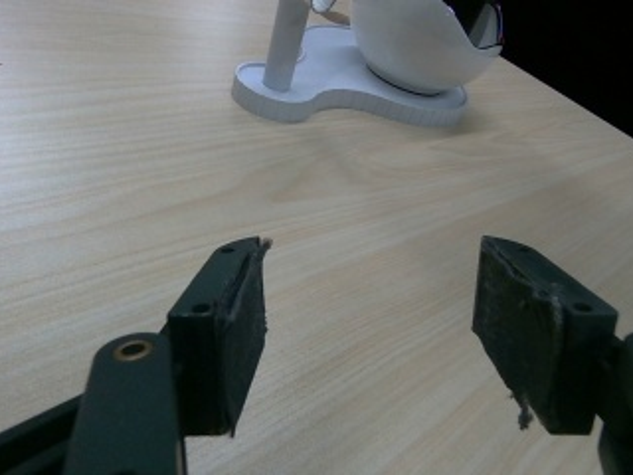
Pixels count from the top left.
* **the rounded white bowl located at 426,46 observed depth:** 12.6 inches
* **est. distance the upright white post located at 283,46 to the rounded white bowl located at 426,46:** 4.4 inches
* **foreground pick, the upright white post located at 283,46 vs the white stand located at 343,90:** the upright white post
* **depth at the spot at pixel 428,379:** 7.0 inches
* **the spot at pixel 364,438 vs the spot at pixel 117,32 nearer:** the spot at pixel 364,438
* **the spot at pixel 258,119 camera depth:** 11.5 inches
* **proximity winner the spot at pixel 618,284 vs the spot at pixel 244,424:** the spot at pixel 244,424
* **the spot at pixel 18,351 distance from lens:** 5.5 inches
